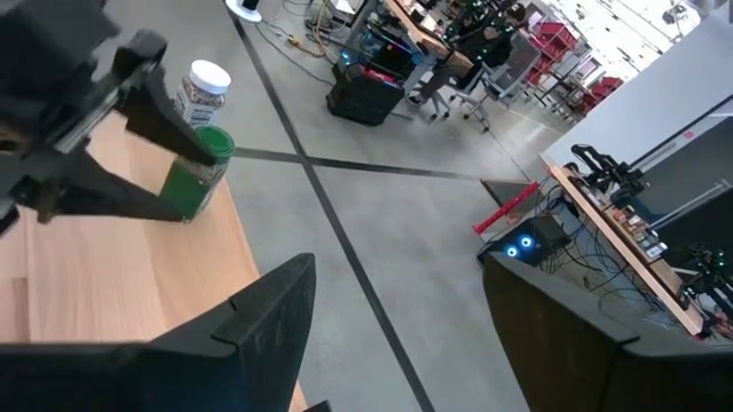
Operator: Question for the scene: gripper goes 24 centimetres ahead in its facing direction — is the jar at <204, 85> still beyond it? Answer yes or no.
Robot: Yes.
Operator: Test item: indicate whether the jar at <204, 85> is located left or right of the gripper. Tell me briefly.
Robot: Left, as far as I can tell.
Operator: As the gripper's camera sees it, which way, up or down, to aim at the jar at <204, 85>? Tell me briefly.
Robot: Up.
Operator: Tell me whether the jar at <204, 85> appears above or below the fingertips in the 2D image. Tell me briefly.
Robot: In the 2D image, the jar at <204, 85> is above the fingertips.
